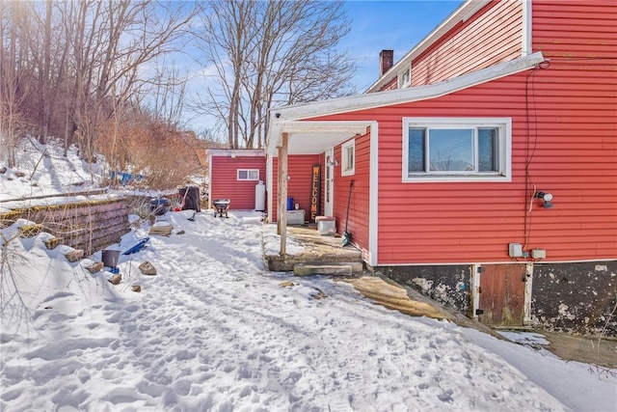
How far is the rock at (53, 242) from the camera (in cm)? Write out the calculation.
Opposite edges: (45, 246), (60, 239)
Physical size ≈ 18.8 cm
Size in pixels = √((60 - 45)² + (246 - 239)²) = 17 px
Focal length ≈ 330 px
Distance from the camera = focal length × physical size / size in pixels = 330 × 18.8 / 17 = 364.9 cm
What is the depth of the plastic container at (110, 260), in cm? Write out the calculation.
Opposite edges: (101, 258), (119, 258)
Physical size ≈ 24.1 cm
Size in pixels = 119 - 101 = 18 px
Distance from the camera = focal length × physical size / size in pixels = 330 × 24.1 / 18 = 441.8 cm
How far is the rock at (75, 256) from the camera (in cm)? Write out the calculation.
Opposite edges: (67, 259), (83, 251)
Physical size ≈ 21.4 cm
Size in pixels = √((83 - 67)² + (259 - 251)²) = 18 px
Distance from the camera = focal length × physical size / size in pixels = 330 × 21.4 / 18 = 392.3 cm
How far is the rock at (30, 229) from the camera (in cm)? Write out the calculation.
Opposite edges: (19, 233), (42, 227)
Physical size ≈ 26.2 cm
Size in pixels = √((42 - 19)² + (233 - 227)²) = 24 px
Distance from the camera = focal length × physical size / size in pixels = 330 × 26.2 / 24 = 360.2 cm
